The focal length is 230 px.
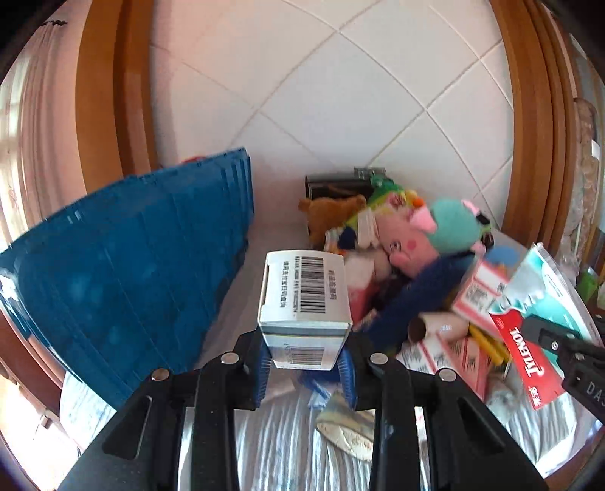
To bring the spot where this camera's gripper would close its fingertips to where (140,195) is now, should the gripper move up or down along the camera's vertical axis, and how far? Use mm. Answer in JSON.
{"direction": "up", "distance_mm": 91}

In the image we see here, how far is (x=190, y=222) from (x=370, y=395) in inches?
10.56

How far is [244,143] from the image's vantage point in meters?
0.718

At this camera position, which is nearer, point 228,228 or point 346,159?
point 228,228

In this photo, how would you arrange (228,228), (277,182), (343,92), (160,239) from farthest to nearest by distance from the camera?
(277,182) → (343,92) → (228,228) → (160,239)

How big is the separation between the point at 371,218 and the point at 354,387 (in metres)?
0.386

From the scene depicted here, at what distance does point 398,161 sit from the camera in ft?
2.290

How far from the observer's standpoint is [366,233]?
39.9 centimetres

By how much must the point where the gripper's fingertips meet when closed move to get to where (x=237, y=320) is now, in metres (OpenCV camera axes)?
(-0.116, 0.088, 0.270)

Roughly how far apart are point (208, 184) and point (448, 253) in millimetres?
368

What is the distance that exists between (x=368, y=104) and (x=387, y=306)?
0.650 meters

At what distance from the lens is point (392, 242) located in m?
0.361

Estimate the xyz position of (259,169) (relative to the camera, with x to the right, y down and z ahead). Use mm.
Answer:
(-146, -292, 760)

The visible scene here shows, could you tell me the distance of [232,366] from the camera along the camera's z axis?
73mm

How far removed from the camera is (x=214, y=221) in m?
0.333

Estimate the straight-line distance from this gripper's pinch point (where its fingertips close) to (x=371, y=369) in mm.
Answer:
62

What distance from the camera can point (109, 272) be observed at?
14.3 cm

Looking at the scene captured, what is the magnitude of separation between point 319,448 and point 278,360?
7.67 inches

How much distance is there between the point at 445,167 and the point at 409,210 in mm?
518

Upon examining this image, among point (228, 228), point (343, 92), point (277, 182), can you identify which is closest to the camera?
point (228, 228)

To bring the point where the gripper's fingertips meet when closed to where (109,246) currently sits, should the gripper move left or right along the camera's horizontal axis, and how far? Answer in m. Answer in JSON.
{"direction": "left", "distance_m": 0.157}

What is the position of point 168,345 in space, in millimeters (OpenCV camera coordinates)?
(-162, 111, 233)

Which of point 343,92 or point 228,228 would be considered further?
point 343,92

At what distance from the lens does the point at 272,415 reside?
24.0cm

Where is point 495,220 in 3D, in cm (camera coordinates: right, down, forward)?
(83.8, -14.1, 73.7)

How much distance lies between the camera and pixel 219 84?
611 mm
